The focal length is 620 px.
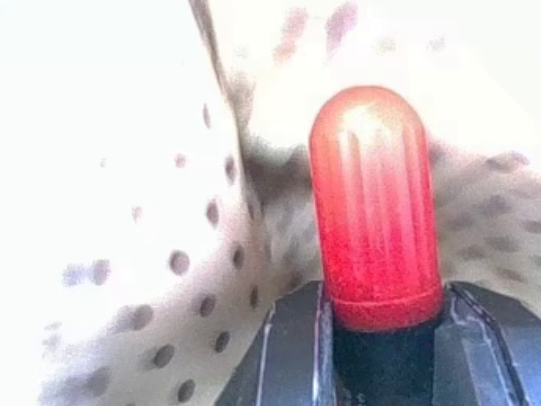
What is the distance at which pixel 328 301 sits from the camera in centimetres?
8.8

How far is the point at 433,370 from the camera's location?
86 millimetres

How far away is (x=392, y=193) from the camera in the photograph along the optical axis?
84 mm

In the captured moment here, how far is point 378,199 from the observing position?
0.276 ft

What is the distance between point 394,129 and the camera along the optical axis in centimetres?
8.4

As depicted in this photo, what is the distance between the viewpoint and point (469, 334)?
0.072 metres

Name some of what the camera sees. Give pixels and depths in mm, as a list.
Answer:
- marker (372, 206): 84 mm

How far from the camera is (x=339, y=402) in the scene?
0.092 m

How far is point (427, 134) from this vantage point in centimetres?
9.5
